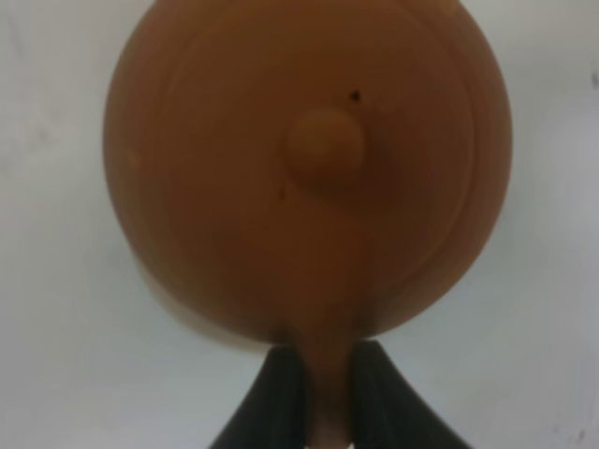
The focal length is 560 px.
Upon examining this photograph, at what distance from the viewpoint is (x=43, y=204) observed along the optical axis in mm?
201

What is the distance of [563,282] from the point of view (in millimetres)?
231

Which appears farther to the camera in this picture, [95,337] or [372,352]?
[95,337]

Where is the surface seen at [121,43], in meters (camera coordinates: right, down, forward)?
(-0.061, -0.064, 0.196)

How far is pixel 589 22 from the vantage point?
0.216 meters

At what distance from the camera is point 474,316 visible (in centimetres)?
22.8

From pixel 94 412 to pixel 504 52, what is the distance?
205 millimetres

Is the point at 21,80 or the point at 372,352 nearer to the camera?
the point at 372,352

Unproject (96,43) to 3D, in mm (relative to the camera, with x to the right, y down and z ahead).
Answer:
(-69, -63, 195)

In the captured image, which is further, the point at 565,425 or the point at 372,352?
the point at 565,425

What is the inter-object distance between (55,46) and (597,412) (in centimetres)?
25.7

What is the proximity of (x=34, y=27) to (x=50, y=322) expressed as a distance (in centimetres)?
10.3

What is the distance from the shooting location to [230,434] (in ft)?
0.275

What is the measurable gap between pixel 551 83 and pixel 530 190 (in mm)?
41

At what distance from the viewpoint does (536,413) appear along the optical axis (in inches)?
9.36

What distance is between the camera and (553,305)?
0.760 ft

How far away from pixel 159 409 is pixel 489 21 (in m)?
0.192

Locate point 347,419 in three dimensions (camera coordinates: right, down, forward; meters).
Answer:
(0.010, 0.038, 0.112)

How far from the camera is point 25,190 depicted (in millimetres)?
200

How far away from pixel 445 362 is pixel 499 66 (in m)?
0.117

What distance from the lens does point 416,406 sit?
90mm
